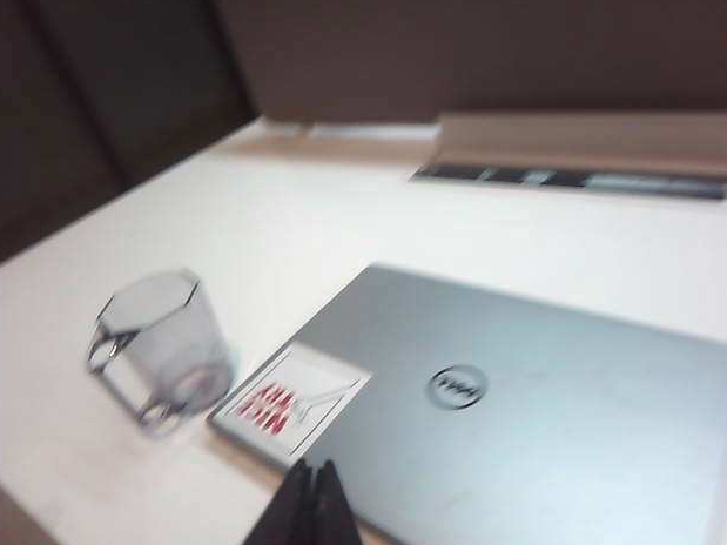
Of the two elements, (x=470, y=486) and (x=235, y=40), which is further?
(x=235, y=40)

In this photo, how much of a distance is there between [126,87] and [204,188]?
1.085 meters

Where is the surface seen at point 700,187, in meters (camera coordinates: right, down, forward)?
(0.353, -0.089, 0.561)

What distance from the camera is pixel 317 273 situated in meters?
0.597

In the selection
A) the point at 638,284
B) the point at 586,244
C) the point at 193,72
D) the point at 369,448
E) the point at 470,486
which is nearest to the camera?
the point at 470,486

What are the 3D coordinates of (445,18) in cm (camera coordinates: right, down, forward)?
(10.8, -33.3, 70.3)

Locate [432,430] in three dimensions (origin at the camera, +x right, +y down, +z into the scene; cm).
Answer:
(4.7, 10.7, 36.1)

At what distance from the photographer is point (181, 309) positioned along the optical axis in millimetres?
403

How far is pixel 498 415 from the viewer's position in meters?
0.359

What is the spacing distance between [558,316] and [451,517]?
0.187 meters

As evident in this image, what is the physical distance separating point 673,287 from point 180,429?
0.427 m

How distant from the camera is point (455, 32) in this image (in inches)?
27.83

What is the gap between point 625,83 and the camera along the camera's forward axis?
0.622 m

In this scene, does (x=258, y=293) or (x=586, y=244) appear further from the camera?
(x=258, y=293)

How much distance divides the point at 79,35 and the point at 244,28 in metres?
0.944

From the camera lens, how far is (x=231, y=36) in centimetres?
97.3

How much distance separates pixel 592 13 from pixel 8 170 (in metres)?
1.639

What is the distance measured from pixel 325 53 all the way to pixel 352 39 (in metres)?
0.067

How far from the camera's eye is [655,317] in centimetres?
42.3

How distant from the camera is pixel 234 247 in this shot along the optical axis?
2.290ft

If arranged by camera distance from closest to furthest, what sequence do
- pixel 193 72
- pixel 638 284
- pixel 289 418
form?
pixel 289 418, pixel 638 284, pixel 193 72

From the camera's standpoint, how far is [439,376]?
399 mm
